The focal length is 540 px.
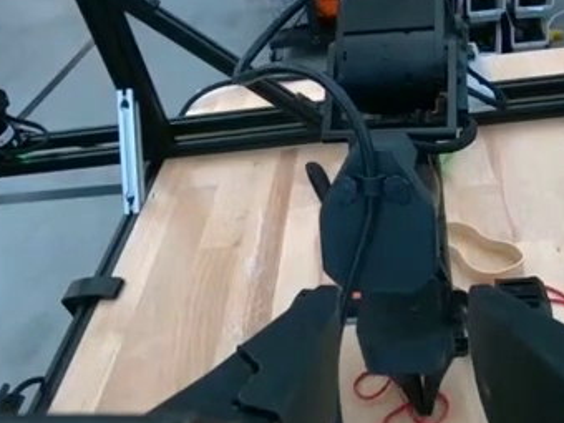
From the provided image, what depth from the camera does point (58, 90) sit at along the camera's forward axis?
2967 millimetres

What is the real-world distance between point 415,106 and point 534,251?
0.261 m

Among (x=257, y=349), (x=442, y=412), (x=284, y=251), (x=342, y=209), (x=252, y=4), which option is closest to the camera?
(x=257, y=349)

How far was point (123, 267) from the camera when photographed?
1.965ft

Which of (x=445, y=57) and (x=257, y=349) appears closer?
(x=257, y=349)

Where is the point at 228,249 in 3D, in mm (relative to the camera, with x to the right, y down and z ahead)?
(-55, 41, 585)

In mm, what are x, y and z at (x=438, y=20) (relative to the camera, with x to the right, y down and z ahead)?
(89, -108, 295)

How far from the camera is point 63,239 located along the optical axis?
6.708 feet

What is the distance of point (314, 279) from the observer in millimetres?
522

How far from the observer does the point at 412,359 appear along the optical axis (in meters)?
0.310

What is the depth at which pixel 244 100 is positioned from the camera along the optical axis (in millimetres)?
802

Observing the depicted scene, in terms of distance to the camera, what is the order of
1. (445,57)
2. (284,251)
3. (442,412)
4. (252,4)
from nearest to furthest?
(445,57) < (442,412) < (284,251) < (252,4)

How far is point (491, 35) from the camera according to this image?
83.87 inches

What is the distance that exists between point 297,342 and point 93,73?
320.5 cm

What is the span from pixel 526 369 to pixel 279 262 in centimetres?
48.0

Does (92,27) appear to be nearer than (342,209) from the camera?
No

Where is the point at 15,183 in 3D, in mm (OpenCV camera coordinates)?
(-1125, -120, 2440)

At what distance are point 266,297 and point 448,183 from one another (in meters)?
0.241

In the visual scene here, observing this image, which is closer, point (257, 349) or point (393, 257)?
point (257, 349)

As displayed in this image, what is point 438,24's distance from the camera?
294 mm

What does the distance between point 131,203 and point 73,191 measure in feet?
5.588

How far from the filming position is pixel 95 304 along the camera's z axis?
0.565 m

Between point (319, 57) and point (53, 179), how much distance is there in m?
1.301
